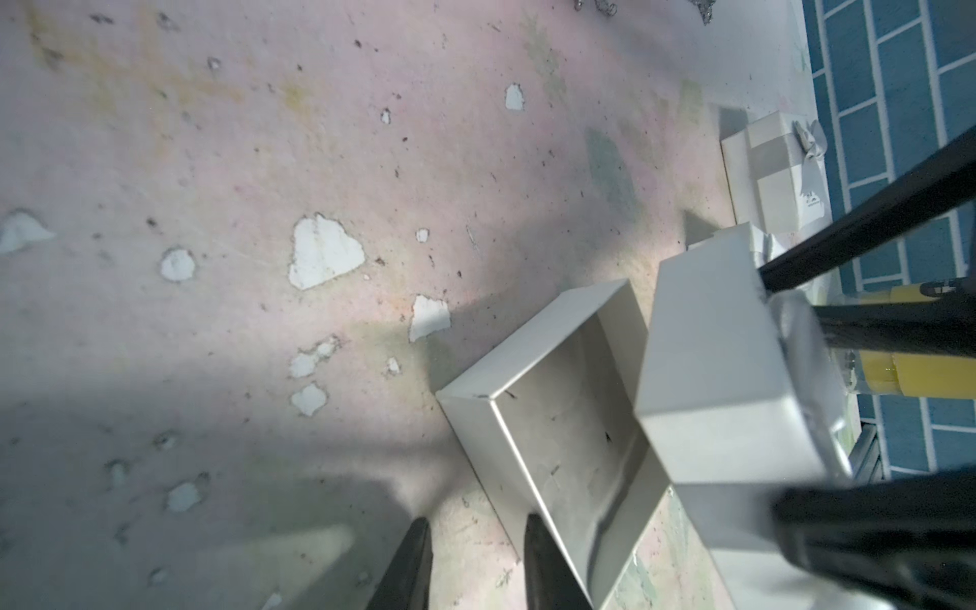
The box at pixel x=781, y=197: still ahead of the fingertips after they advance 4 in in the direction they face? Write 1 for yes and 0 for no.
1
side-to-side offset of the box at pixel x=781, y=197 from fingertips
right: 8.1 in
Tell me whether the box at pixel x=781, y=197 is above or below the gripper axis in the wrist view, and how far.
up: 2.2 in
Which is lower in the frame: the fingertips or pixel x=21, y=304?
the fingertips
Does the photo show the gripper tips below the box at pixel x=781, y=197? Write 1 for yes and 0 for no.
1
